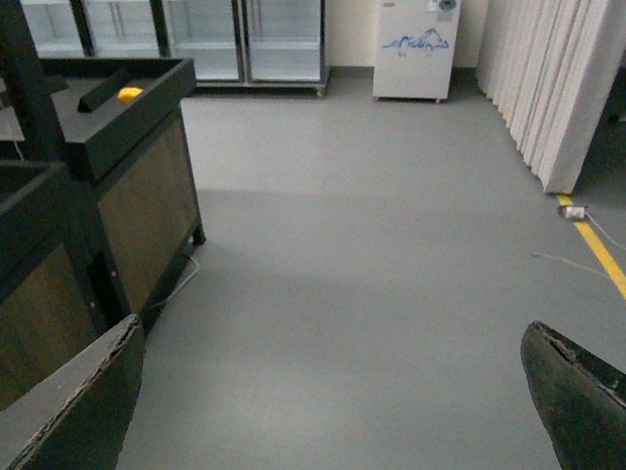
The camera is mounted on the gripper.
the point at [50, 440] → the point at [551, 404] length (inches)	3.5
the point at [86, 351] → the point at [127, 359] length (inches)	0.3
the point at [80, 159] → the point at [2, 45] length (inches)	9.6
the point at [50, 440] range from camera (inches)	2.6
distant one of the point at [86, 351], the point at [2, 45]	point at [2, 45]
